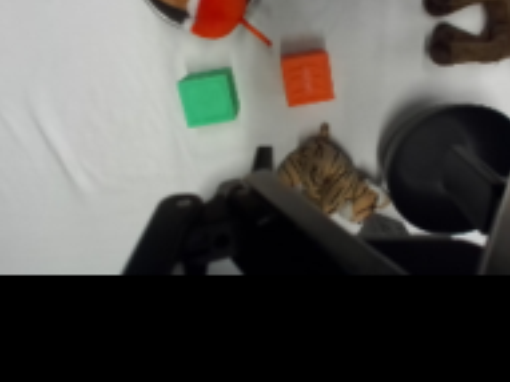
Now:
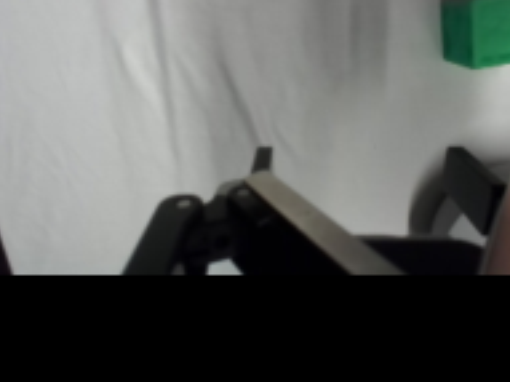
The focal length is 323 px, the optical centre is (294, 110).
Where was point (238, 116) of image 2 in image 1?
[52, 155]
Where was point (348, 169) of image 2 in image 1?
[142, 193]
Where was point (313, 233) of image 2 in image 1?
on the gripper
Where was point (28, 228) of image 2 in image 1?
out of view
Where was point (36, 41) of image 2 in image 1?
out of view
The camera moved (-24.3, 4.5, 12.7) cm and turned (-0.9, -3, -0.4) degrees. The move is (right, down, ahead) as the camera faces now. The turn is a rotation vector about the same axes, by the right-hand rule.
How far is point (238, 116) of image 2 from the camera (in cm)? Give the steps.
In image 1: (52, 155)
Lens distortion: small
Without the rotation = (52, 155) rotated by (0.9, 3, 0.4) degrees = (78, 147)
Disparity in x = 78 − 238 = -160 px
Pixels from centre = 78 − 294 = -216 px
Depth = (focal length × move right − pixels from centre × move ahead) / disparity = (323 × (-24.3) − (-216) × 12.7) / (-160) = (-7848.9 − (-2743.2)) / (-160) = -5105.7 / (-160) = 31.9 cm
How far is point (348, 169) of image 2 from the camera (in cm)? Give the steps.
In image 1: (142, 193)
Lens distortion: small
Without the rotation = (142, 193) rotated by (0.9, 3, 0.4) degrees = (162, 185)
Disparity in x = 162 − 348 = -186 px
Pixels from centre = 162 − 294 = -132 px
Depth = (focal length × move right − pixels from centre × move ahead) / disparity = (323 × (-24.3) − (-132) × 12.7) / (-186) = (-7848.9 − (-1676.4)) / (-186) = -6172.5 / (-186) = 33.2 cm
